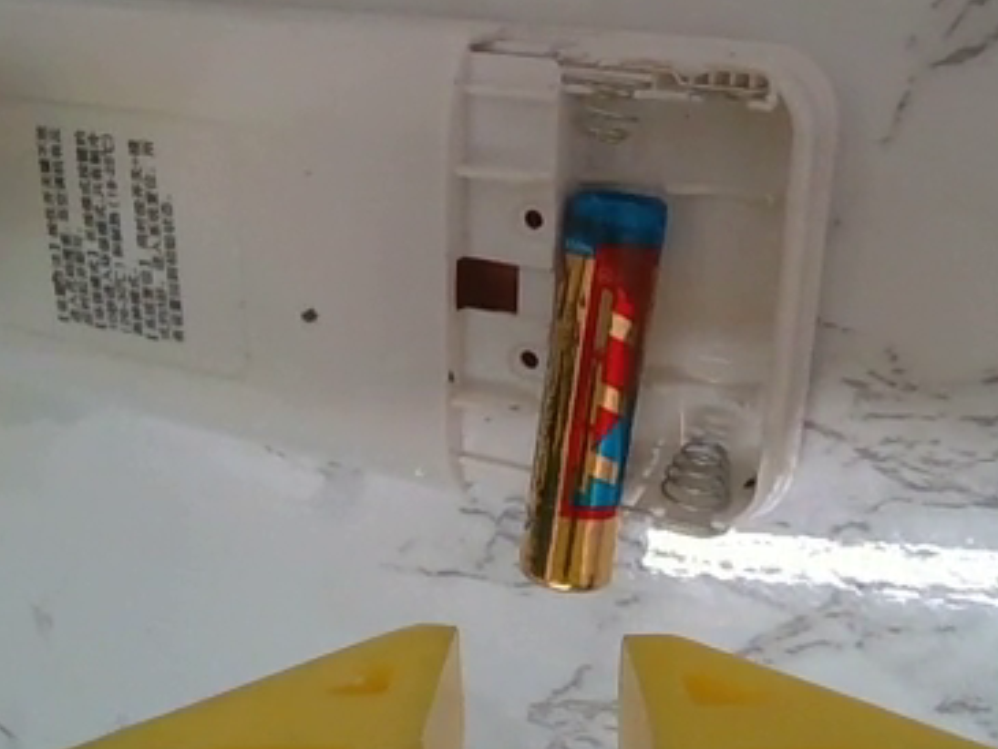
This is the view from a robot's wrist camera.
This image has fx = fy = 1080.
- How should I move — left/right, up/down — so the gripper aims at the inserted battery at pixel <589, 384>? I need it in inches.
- 0.2 inches right and 0.5 inches up.
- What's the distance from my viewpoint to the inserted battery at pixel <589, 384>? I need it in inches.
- Approximately 4.5 inches.
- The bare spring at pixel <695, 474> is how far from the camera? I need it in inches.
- Approximately 4.9 inches.
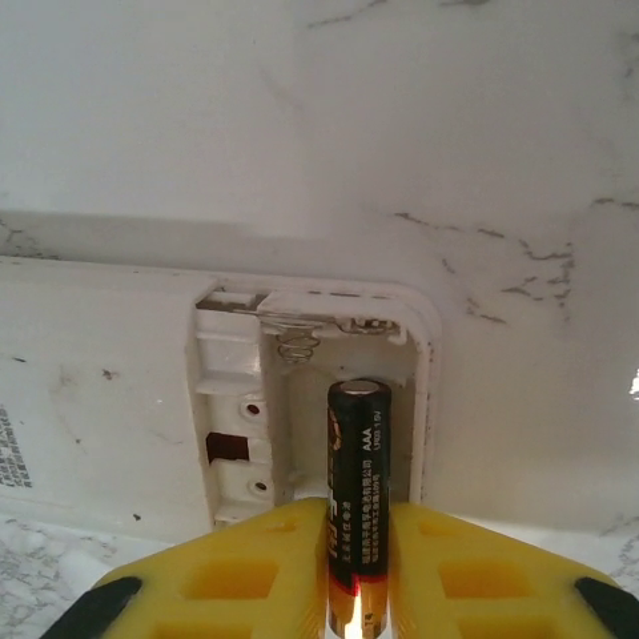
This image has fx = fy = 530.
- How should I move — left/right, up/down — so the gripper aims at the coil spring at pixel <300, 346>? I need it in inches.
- 0.4 inches left and 1.4 inches up.
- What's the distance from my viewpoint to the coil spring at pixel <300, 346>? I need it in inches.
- Approximately 3.2 inches.
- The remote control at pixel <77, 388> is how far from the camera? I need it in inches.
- Approximately 3.3 inches.
